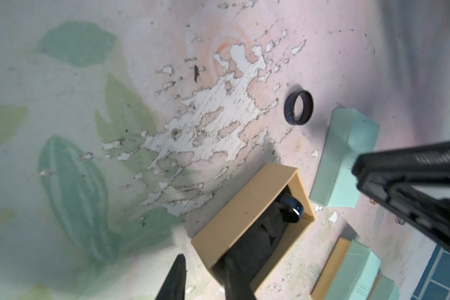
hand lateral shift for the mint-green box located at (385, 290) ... Right 10.6 in.
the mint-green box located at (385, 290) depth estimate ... 9.7 in.
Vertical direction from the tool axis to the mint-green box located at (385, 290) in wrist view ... Down.
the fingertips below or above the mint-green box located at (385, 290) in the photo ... Above.
